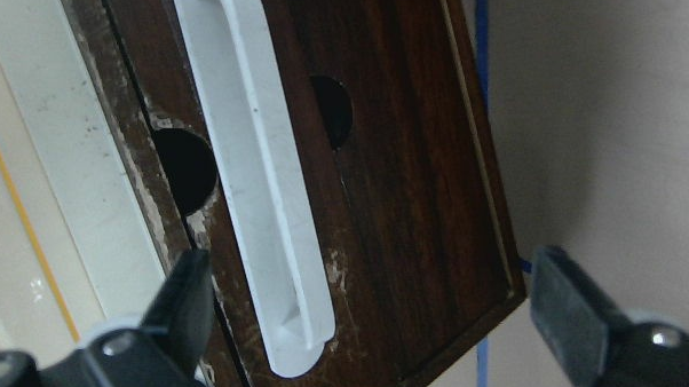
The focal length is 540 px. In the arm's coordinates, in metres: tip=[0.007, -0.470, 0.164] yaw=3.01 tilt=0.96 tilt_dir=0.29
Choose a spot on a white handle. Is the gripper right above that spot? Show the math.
White handle: at (220, 9)
Where the gripper would land: (654, 85)
Offset right in the picture: about -0.113 m
Offset up in the picture: about 0.041 m
Picture right, in the arm's axes = (cos(yaw), sin(yaw)) = (cos(3.01), sin(3.01)) = (-0.991, 0.131)
Picture up, in the arm's axes = (-sin(yaw), cos(yaw)) = (-0.131, -0.991)
Move = offset right * picture right + offset up * picture up = -0.113 * (-0.991, 0.131) + 0.041 * (-0.131, -0.991) = (0.107, -0.055) m
Target = tip + move = (0.007, -0.470) + (0.107, -0.055) = (0.114, -0.525) m
Distance to move = sqrt(0.107^2 + (-0.055)^2) = 0.120 m
Lined up (within 0.02 m)? 0.120 >= 0.02, so no
